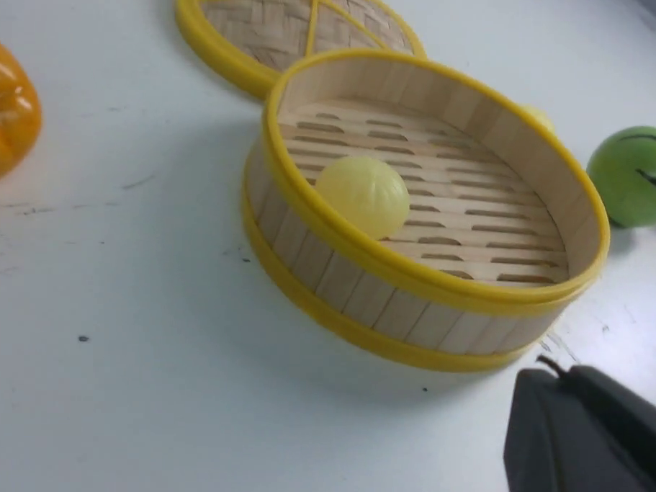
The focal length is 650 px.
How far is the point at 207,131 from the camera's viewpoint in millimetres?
450

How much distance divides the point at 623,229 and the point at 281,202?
0.354 m

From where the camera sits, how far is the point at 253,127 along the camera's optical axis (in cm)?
47.2

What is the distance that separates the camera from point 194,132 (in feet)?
1.454

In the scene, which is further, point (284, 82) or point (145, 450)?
point (284, 82)

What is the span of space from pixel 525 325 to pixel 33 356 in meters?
0.251

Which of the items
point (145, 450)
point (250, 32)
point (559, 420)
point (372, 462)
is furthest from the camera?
point (250, 32)

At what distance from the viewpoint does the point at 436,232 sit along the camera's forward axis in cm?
40.9

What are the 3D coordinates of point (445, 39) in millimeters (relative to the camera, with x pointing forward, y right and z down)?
(731, 130, -229)

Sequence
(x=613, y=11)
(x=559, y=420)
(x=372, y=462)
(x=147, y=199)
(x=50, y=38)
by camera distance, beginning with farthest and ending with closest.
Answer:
1. (x=613, y=11)
2. (x=50, y=38)
3. (x=147, y=199)
4. (x=372, y=462)
5. (x=559, y=420)

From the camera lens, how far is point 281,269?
365 millimetres

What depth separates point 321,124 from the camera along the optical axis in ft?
1.441

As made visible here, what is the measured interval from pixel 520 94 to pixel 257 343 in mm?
480

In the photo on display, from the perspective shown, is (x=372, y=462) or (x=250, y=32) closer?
(x=372, y=462)

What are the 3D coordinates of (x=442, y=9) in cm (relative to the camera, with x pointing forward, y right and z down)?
(79.4, 13.7, -28.4)

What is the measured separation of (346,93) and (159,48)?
0.502ft

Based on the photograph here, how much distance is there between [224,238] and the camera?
38.5cm

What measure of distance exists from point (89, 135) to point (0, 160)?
89mm

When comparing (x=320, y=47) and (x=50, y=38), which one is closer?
(x=50, y=38)

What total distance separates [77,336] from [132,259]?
0.058m

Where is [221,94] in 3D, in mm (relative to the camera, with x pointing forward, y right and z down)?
(485, -80, -113)

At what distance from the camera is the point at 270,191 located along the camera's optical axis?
1.179ft

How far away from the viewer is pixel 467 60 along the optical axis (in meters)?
0.710
